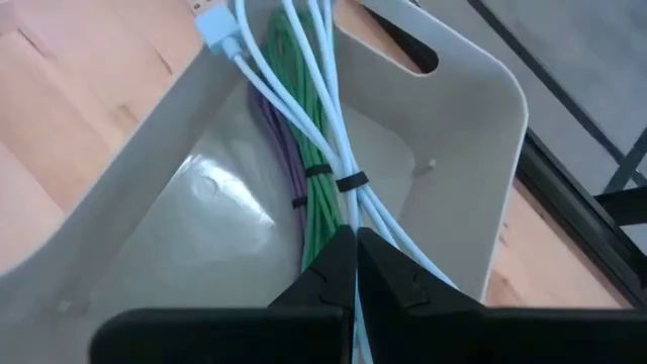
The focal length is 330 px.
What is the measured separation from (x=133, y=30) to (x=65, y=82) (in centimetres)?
4.8

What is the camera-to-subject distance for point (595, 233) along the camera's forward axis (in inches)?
8.37

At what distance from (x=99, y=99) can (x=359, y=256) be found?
171 millimetres

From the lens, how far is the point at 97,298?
150 millimetres

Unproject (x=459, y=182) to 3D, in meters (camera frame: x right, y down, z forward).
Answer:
(0.067, 0.000, 0.162)

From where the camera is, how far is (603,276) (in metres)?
0.219

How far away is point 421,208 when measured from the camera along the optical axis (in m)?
0.185

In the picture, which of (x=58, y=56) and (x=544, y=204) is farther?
(x=544, y=204)

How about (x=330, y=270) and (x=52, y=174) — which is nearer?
(x=330, y=270)

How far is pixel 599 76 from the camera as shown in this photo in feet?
4.765

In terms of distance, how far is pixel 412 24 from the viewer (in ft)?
0.530

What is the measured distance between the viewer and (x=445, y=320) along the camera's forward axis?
0.143 ft

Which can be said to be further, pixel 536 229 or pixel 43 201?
pixel 536 229

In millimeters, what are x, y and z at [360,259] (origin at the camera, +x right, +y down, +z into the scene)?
(10, 20, 87)

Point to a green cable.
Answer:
[315, 155]

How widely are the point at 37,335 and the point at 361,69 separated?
0.202 meters

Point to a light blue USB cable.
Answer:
(325, 91)

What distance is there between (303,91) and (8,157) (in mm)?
148

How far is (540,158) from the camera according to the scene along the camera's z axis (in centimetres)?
21.8
